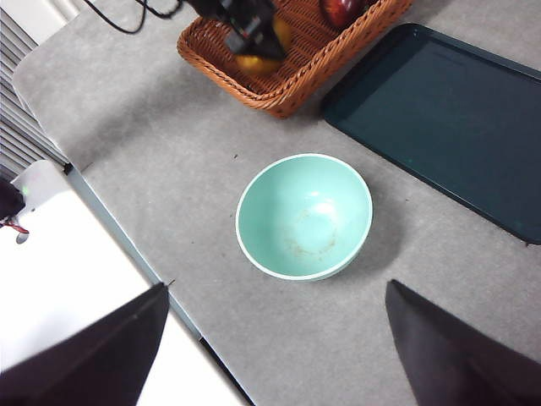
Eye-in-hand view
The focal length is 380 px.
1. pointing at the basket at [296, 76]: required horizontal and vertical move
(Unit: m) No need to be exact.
right: 0.02, up: 0.05
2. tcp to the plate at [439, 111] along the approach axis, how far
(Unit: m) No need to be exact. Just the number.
0.30
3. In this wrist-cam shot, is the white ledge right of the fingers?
No
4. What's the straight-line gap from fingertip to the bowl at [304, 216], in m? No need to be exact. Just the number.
0.26
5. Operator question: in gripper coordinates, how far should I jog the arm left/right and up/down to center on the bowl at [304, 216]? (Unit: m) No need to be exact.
right: 0.03, down: 0.08
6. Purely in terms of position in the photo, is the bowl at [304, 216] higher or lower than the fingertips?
Higher
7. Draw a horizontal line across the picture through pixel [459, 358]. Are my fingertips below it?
No
